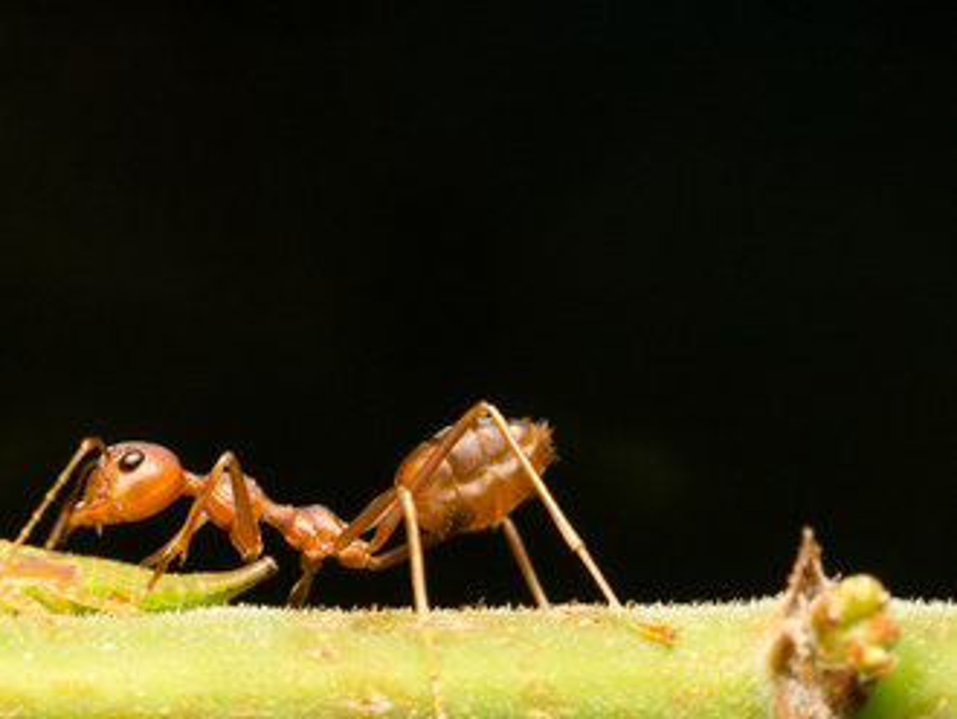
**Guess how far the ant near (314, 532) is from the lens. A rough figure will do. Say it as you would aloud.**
four centimetres

